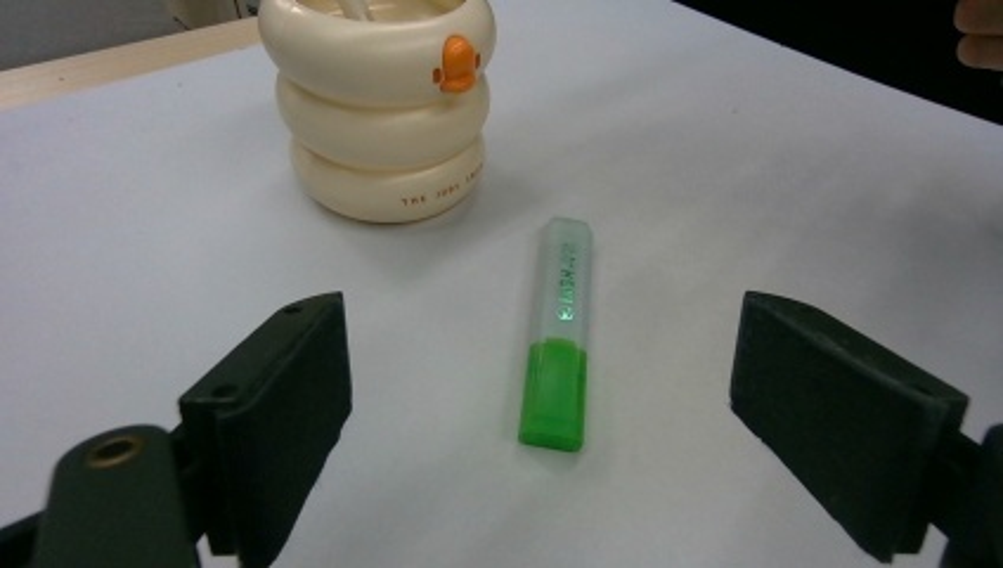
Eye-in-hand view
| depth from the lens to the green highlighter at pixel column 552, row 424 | 7.5 inches |
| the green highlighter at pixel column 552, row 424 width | 0.8 inches |
